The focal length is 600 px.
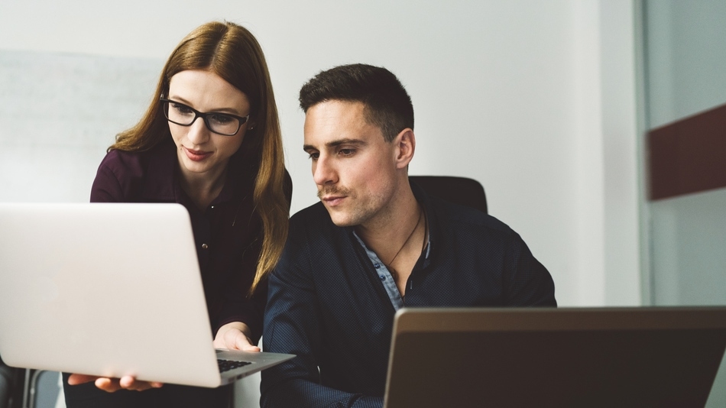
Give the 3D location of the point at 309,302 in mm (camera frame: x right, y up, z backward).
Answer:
(-118, -215, -1311)

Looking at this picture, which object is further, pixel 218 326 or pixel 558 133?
pixel 558 133

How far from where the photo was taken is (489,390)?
693 mm

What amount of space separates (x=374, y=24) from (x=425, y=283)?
163 cm

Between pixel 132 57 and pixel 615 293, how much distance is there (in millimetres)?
2300

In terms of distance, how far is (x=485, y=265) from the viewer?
1381mm

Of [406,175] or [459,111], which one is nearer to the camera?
[406,175]

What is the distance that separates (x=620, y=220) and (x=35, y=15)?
261 centimetres

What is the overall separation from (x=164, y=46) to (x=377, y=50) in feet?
2.98

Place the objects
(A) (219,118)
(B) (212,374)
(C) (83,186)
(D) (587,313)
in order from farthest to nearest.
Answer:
(C) (83,186), (A) (219,118), (B) (212,374), (D) (587,313)

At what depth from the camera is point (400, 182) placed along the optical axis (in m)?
1.49

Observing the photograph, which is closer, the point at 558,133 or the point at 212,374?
the point at 212,374

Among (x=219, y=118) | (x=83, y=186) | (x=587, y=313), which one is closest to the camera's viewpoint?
(x=587, y=313)

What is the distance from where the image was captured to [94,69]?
8.12 feet

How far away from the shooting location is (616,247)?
8.60 ft

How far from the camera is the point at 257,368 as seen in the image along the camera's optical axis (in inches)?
34.3

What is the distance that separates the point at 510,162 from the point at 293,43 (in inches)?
43.4

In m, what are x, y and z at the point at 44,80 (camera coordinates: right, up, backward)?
(-1.29, 0.50, -2.44)

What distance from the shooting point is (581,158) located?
2762mm

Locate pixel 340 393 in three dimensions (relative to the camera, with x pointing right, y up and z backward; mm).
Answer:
(-38, -320, -1011)

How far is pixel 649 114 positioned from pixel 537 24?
646mm

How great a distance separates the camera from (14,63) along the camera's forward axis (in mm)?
2424

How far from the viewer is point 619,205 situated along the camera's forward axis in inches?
103
